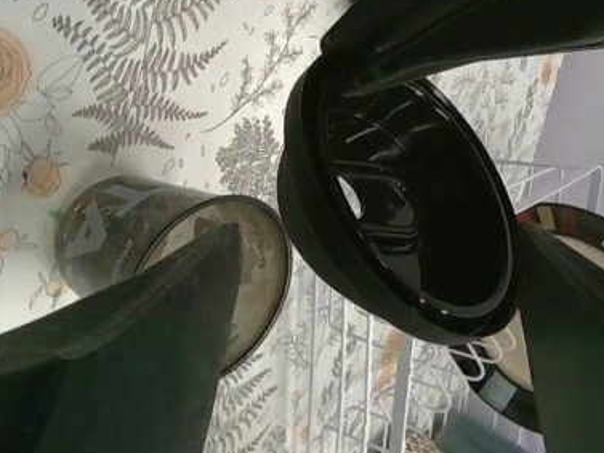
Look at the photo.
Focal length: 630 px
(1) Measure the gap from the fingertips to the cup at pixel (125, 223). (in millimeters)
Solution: Around 159 millimeters, I'd say.
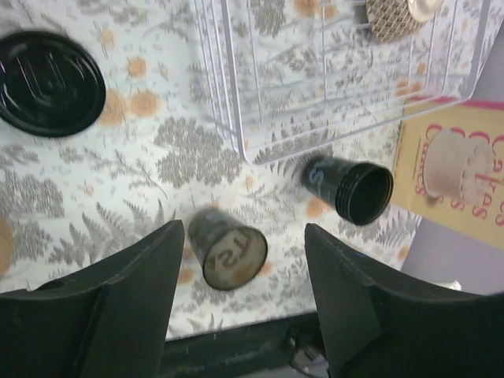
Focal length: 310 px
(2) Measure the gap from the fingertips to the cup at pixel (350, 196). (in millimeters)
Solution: Around 285 millimeters, I'd say.
